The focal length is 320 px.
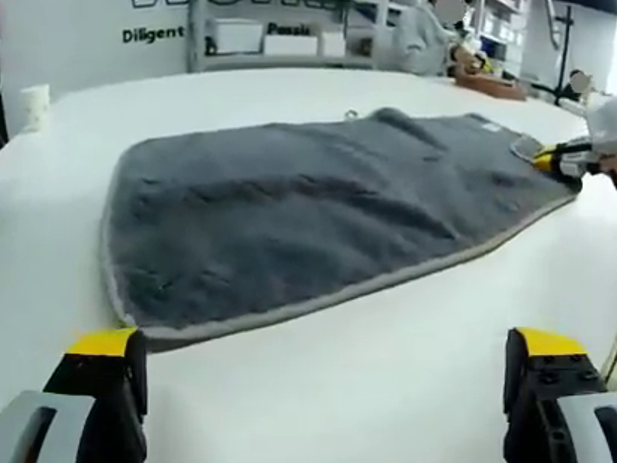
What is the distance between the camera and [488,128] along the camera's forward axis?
555mm

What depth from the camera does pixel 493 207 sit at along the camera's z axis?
28.1 cm

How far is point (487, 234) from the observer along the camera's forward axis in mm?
242

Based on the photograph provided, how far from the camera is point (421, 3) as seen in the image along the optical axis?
1323 millimetres

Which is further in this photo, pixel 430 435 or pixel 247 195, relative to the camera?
pixel 247 195

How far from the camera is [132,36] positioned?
1.91 meters

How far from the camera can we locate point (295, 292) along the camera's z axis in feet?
0.60

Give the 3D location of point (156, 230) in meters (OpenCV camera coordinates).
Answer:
(-0.112, 0.001, 0.217)

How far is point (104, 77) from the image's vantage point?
1964mm

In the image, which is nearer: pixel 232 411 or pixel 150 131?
pixel 232 411

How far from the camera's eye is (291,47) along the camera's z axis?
7.389 ft

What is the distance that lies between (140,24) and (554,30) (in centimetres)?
304.8

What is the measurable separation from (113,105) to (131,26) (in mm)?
2092

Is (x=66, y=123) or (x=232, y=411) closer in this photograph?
(x=232, y=411)

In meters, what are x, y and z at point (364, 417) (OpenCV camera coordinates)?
(0.024, 0.086, 0.126)

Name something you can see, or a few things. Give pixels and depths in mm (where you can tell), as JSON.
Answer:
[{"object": "grey towel", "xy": [303, 210], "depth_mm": 256}, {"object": "paper cup", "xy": [35, 107]}, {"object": "white table", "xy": [333, 420], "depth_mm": 125}]

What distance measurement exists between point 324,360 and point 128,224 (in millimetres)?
175

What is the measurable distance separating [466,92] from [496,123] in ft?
2.06
